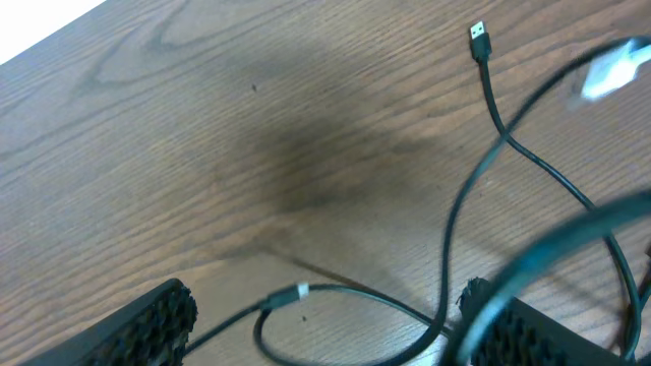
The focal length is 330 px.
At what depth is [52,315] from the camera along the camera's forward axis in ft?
0.97

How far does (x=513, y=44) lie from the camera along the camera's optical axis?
0.28m

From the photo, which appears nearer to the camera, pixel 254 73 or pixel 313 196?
pixel 313 196

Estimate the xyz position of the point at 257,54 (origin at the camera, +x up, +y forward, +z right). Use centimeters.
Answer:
(12.8, 32.6, -7.0)

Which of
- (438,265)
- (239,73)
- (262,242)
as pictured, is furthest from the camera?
(239,73)

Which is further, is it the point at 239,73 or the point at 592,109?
the point at 239,73

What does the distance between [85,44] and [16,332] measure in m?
0.30

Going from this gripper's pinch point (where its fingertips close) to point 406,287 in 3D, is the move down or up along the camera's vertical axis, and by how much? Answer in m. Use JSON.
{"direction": "down", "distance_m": 0.045}

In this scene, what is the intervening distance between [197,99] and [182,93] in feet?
0.07

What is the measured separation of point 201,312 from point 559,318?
0.883ft

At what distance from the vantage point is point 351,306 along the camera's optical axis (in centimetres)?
25.2

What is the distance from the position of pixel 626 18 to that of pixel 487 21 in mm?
106

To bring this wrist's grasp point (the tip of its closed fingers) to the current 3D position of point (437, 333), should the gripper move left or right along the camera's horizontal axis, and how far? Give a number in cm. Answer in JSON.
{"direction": "right", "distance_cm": 8.0}

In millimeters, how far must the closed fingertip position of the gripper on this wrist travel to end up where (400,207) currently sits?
179

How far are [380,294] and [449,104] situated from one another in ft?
0.55

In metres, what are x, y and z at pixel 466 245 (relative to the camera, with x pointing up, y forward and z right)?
(-0.047, 0.249, 0.104)

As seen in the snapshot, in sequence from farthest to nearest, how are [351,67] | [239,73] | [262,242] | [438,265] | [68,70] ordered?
[68,70] > [239,73] > [351,67] > [262,242] > [438,265]

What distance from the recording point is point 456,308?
0.784ft

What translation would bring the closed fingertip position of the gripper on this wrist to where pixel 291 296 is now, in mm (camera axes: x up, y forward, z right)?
(-56, 167, -28)

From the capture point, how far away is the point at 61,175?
33.3 cm

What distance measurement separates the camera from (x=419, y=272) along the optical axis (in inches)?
9.83

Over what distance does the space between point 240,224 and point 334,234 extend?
0.270 ft

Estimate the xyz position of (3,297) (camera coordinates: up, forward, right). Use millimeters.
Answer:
(-108, 309, -306)

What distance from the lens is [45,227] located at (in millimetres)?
321

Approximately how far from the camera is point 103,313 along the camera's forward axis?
28.7cm

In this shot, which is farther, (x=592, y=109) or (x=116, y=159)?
(x=116, y=159)

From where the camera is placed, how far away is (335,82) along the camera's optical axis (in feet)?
0.99
